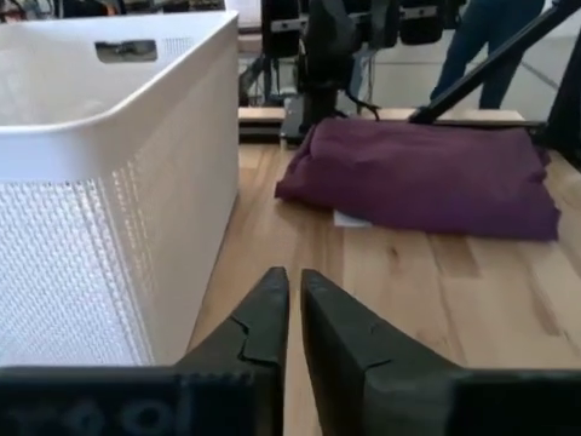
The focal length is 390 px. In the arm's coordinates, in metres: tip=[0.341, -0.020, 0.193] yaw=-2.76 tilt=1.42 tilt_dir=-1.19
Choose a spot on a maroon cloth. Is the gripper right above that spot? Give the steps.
Maroon cloth: at (409, 176)
Where the gripper would land: below the image
Error right in the image ~ 0.155 m
Error up in the image ~ 0.336 m
Image right, in the arm's axes = (cos(yaw), sin(yaw)) = (cos(-2.76), sin(-2.76)) = (-0.928, -0.372)
Image up, in the arm's axes = (-sin(yaw), cos(yaw)) = (0.372, -0.928)
Move = error right * image right + error up * image up = 0.155 * (-0.928, -0.372) + 0.336 * (0.372, -0.928) = (-0.019, -0.369) m
Goal = tip + move = (0.341, -0.020) + (-0.019, -0.369) = (0.322, -0.389) m
Length of the move = sqrt((-0.019)**2 + (-0.369)**2) = 0.369 m
Lined up (within 0.02 m)? 0.369 >= 0.02, so no
